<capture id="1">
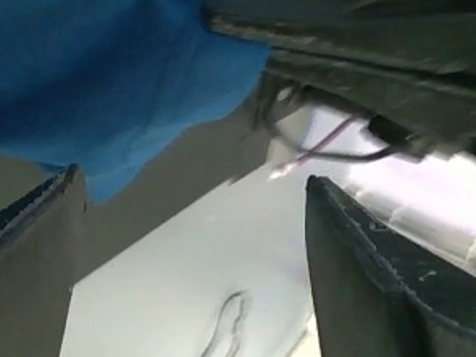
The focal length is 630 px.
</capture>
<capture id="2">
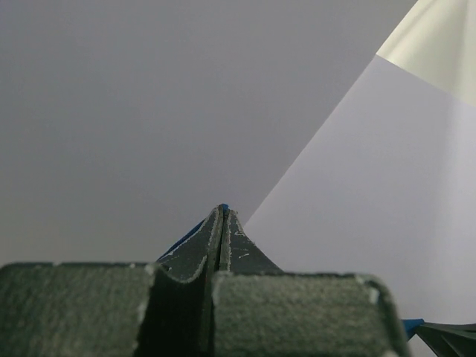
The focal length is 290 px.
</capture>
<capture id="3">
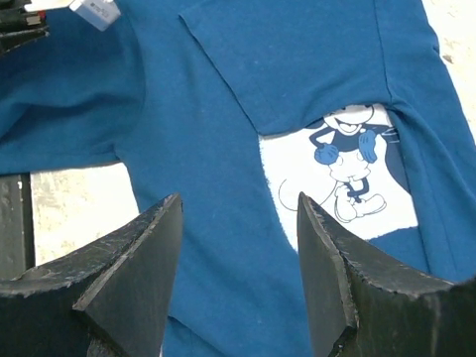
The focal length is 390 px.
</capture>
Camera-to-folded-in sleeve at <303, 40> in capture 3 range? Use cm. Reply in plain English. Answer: 38.0 centimeters from the camera.
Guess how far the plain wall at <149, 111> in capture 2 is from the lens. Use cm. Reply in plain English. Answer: About 54.7 centimeters from the camera.
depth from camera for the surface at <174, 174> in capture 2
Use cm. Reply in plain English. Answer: It's about 69.5 centimeters away.
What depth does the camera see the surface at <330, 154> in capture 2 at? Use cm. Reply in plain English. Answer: 90.0 centimeters, roughly.
